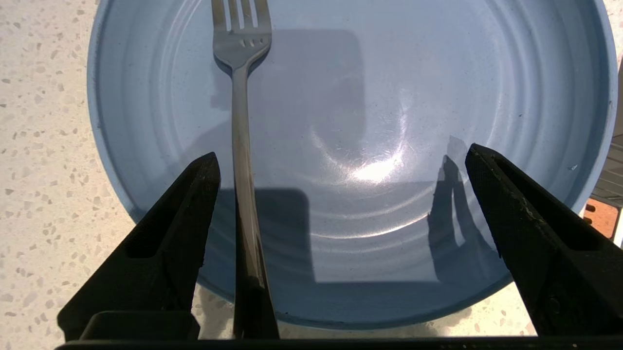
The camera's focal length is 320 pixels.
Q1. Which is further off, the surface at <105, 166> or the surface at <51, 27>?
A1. surface at <51, 27>

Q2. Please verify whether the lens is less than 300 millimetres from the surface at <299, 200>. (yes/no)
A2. Yes.

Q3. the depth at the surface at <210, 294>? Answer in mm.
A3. 131

